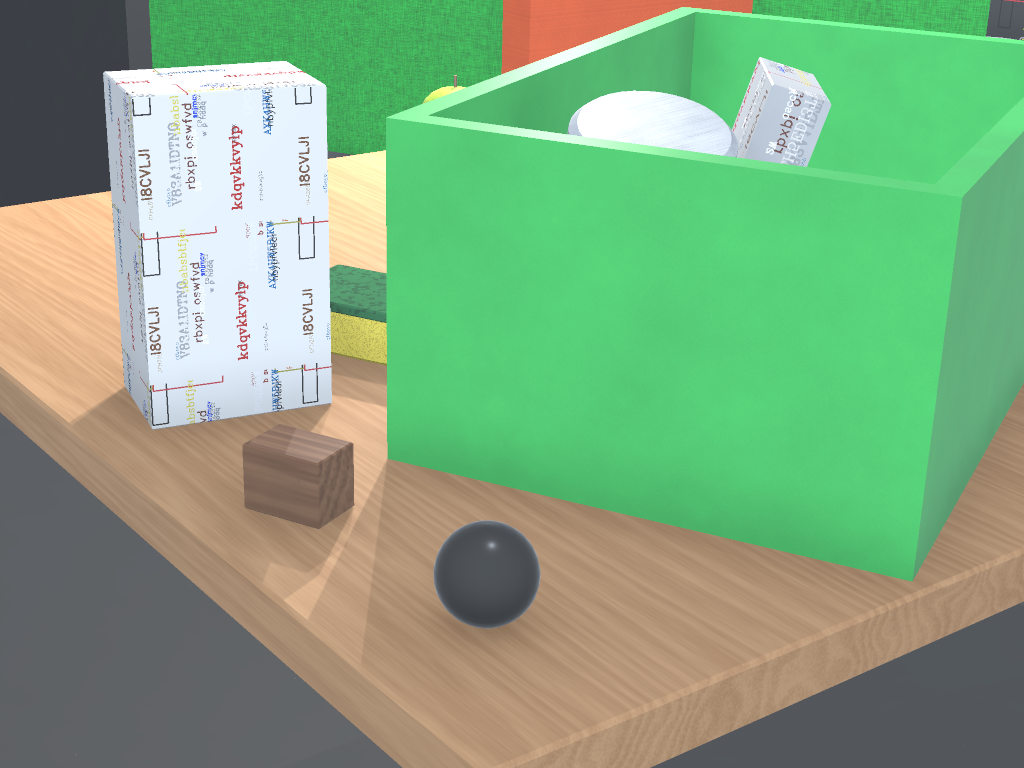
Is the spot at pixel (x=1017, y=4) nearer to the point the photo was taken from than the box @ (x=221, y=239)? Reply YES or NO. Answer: NO
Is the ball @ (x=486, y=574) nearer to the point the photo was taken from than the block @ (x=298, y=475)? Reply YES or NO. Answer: YES
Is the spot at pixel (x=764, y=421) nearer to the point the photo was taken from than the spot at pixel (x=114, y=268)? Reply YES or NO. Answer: YES
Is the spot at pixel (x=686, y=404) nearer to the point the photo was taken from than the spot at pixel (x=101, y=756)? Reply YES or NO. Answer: YES
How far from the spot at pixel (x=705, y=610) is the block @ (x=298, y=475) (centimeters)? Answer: Close to 19.0 cm.
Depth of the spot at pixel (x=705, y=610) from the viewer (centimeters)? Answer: I'd estimate 67.8 cm.
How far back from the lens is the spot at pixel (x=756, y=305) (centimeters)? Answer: About 69.5 cm.
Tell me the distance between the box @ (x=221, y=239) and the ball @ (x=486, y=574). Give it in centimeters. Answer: About 26.6 cm.
